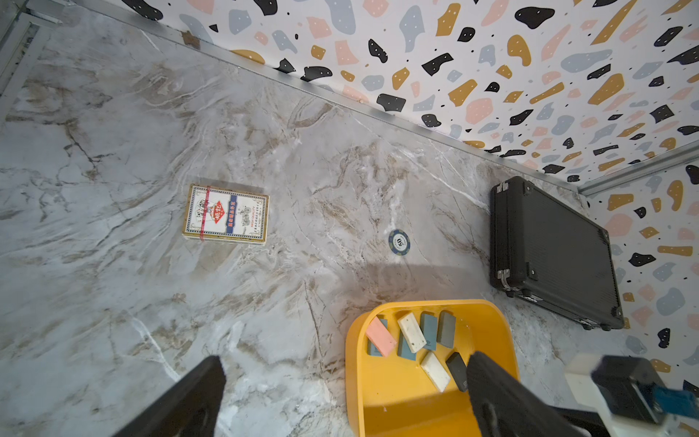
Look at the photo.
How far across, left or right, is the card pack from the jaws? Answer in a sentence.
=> The lateral offset of the card pack from the gripper fingertips is 141 mm to the left.
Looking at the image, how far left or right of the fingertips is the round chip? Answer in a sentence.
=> The sideways correction needed to align the end effector with the round chip is 87 mm to the right.
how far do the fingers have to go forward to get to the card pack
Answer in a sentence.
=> Only counting the approach direction, the card pack is forward of the fingertip plane by 203 mm.
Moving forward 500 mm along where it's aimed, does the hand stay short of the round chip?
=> no
